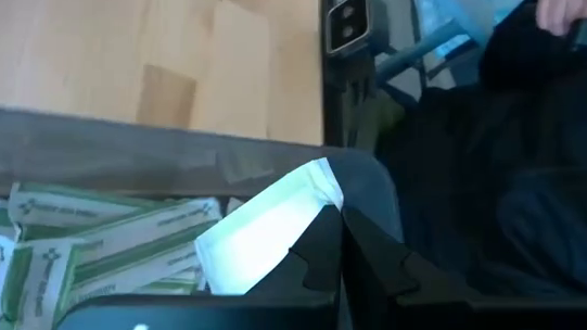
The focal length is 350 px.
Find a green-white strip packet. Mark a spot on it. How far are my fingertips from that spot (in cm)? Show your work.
Where the fingertips would meet: at (344, 226), depth ≈ 11.0 cm
Green-white strip packet: at (56, 205), depth ≈ 16.5 cm
Ahead = object depth − fingertip depth = 16.5 − 11.0 = 5.5 cm
Right of the fingertips ≈ -13.1 cm
Down from the fingertips ≈ 0.1 cm
Total distance = √(ahead² + right² + down²) = √(5.5² + (-13.1)² + 0.1²) = 14.2 cm
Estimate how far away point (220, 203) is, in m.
0.22
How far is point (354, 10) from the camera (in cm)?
27.3
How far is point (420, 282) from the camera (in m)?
0.06
